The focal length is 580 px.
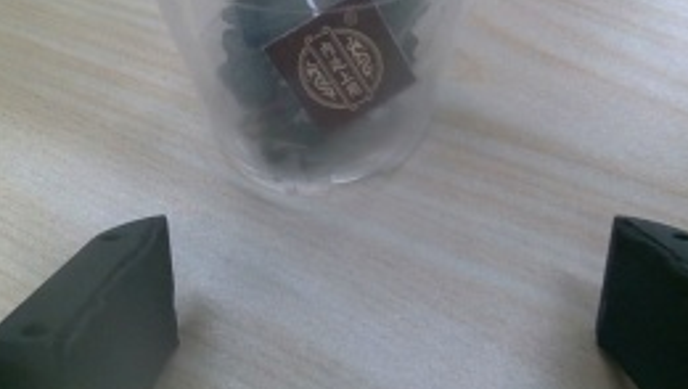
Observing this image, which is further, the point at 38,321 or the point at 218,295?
the point at 218,295

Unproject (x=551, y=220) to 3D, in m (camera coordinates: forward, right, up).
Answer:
(0.117, 0.042, -0.005)

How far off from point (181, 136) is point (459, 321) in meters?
0.07

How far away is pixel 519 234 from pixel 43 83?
114mm

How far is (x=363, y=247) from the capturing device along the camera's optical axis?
0.375 ft

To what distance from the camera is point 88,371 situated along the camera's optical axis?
0.06 metres

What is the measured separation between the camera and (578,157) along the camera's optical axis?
0.13 m

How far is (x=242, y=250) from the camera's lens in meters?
0.11

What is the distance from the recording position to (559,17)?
0.15 metres

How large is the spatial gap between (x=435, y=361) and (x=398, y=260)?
0.068 ft

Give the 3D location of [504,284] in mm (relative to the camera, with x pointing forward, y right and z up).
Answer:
(110, 31, -17)

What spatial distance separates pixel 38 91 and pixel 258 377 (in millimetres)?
87

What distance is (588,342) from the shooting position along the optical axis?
4.12 inches

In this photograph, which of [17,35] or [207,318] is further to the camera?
[17,35]

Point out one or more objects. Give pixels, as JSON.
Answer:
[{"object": "clear plastic cup", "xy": [329, 46]}]

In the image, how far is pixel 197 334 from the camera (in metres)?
0.10

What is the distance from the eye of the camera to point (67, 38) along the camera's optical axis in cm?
14.3

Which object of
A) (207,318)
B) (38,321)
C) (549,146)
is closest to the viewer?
(38,321)
